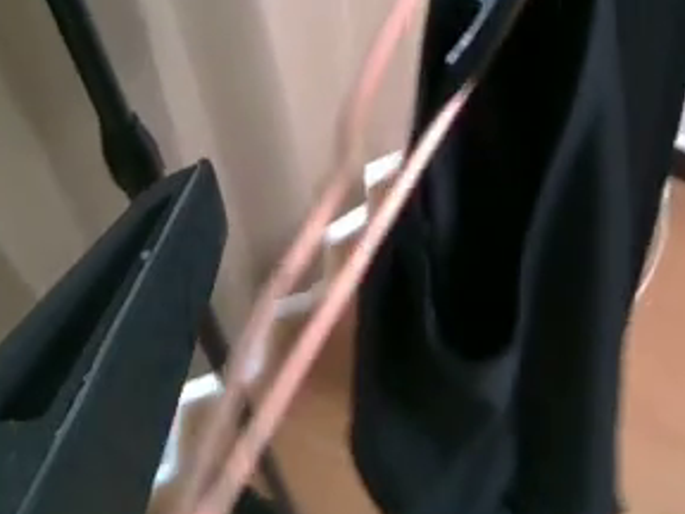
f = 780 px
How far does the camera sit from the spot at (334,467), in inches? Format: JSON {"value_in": 48.2}
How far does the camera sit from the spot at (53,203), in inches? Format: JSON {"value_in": 32.0}
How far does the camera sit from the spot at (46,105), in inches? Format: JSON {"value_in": 30.0}
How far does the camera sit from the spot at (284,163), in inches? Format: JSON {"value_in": 42.4}
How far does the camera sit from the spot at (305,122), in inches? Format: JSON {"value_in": 42.4}
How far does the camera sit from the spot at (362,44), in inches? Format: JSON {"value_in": 43.0}
